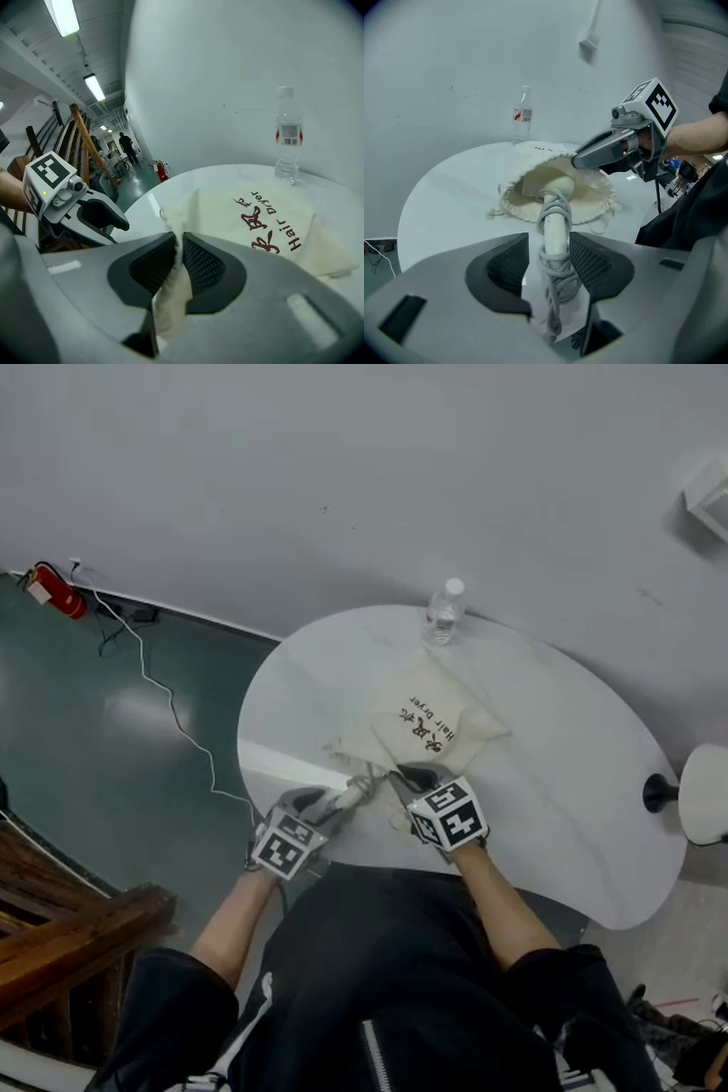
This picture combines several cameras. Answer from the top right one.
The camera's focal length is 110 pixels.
What's the distance to the bag located at [589, 195] from the camera position? Round it. Answer: 21 cm
What is the depth value of the spot at pixel [464, 177]? Round it. Answer: 23 cm
How far is the hair dryer located at [556, 214] from me, looking through this camera? Round it. Answer: 15 cm
What's the length of the vector from the hair dryer located at [556, 214] to the bag located at [589, 195]? Round it. Answer: 10 cm
In terms of depth, which comes first from the camera: the spot at pixel [641, 117] or the spot at pixel [497, 149]? Answer: the spot at pixel [641, 117]
How far is the spot at pixel [540, 232] to the spot at pixel [575, 179]? Round it. Answer: 12 cm
What's the range from the camera to the spot at pixel [496, 103]? Round it. Answer: 35 cm
